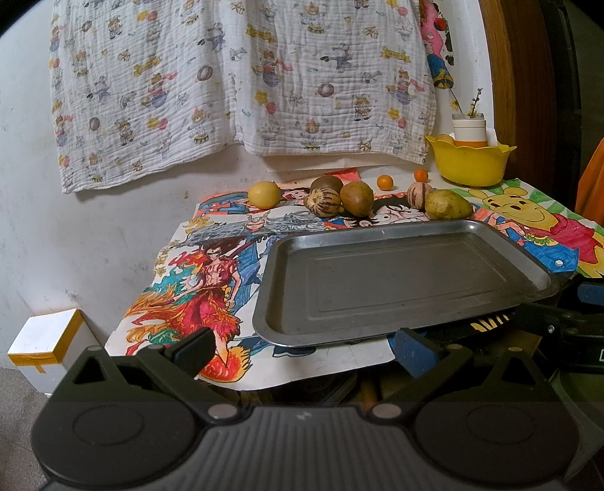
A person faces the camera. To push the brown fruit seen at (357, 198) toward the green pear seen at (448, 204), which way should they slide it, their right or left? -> left
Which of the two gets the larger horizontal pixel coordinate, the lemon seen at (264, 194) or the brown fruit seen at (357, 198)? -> the brown fruit
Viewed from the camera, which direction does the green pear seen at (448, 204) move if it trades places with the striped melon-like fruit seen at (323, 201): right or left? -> left
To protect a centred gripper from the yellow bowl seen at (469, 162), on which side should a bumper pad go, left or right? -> right
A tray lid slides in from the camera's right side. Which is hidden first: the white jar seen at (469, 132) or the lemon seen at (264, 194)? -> the white jar
